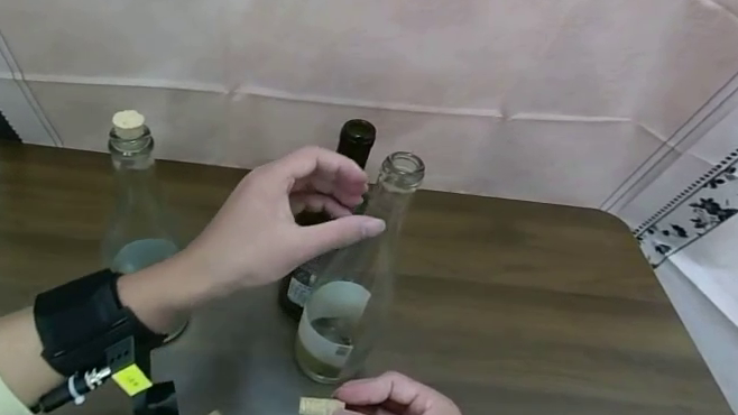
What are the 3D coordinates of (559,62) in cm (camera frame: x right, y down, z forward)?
(20.9, -18.0, 61.3)

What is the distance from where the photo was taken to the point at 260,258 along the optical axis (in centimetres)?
34.3

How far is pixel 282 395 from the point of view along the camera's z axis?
55.3cm

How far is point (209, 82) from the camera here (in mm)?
604

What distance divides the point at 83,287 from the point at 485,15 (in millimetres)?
462

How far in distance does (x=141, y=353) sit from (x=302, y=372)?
264 millimetres

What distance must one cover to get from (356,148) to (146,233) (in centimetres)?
19.7

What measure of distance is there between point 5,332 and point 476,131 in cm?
57.1

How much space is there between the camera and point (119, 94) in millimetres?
616

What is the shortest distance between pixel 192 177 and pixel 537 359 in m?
0.51

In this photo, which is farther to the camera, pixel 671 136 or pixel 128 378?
pixel 671 136

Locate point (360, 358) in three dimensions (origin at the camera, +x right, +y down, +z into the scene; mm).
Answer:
(-11, 166, 561)

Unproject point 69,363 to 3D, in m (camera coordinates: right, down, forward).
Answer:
(-0.183, 0.107, 0.317)

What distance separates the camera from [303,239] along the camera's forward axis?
35.4 cm

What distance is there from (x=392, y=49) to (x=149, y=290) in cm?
38.9

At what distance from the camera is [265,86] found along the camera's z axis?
24.17 inches

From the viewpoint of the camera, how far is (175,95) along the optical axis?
2.037 ft

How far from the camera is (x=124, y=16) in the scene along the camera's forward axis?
1.654 ft

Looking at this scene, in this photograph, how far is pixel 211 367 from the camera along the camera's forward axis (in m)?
0.55
